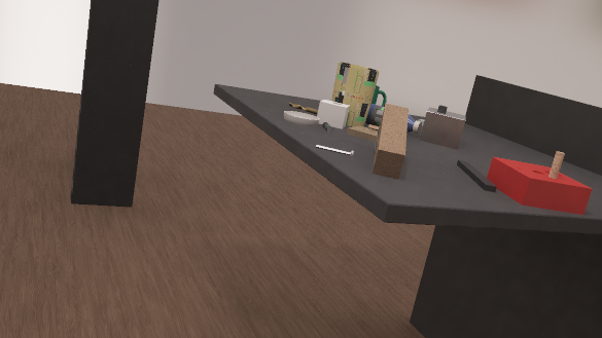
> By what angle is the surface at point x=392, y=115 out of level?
About 17 deg.
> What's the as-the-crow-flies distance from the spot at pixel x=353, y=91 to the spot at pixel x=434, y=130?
About 22.7cm.
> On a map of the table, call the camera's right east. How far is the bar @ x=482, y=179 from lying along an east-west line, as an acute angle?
About 90 deg.
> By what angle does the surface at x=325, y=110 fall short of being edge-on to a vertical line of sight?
About 0 deg.
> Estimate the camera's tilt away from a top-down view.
About 77 deg.
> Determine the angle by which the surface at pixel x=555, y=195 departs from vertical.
About 0 deg.
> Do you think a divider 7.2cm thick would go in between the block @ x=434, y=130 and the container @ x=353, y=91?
Yes.
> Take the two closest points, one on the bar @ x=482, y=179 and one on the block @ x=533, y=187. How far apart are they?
About 0.9cm.
